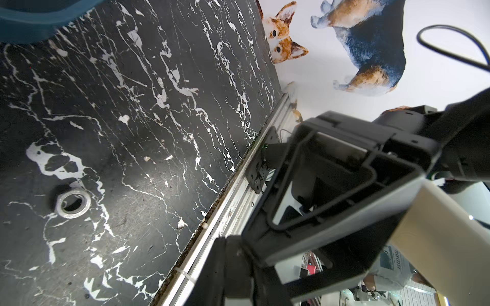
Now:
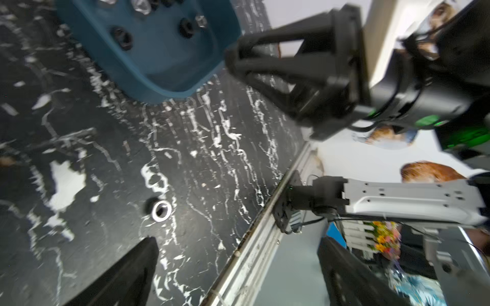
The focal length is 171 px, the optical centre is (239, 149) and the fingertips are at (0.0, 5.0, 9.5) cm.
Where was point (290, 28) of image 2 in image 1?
out of view
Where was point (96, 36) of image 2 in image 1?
out of view
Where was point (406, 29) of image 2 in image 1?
out of view
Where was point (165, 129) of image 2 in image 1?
[63, 86]
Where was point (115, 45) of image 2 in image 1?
out of view
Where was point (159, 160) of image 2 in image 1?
[60, 135]
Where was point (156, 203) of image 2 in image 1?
[61, 196]
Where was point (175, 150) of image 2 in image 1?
[90, 117]
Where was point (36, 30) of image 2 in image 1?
out of view
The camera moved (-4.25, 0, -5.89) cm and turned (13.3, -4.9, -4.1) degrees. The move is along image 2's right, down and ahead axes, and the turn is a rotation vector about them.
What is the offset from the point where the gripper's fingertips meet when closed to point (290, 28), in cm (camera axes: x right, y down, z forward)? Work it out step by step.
In image 1: out of view, so can't triangulate
Depth ~ 15.4 cm
Right of the camera ~ 4.6 cm
Down from the camera ~ -10.2 cm
Offset = (right, down, depth) - fingertips = (4.6, -10.2, 15.4) - (0.0, 5.0, 9.5) = (4.6, -15.2, 5.9) cm
Between the fingers? no
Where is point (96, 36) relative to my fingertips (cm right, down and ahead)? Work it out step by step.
In image 1: out of view, so can't triangulate
Depth ~ 14.8 cm
Right of the camera ~ -12.4 cm
Down from the camera ~ -9.1 cm
Offset = (right, down, depth) - fingertips = (-12.4, -9.1, 14.8) - (0.0, 5.0, 9.5) = (-12.4, -14.1, 5.3) cm
Between the fingers? no
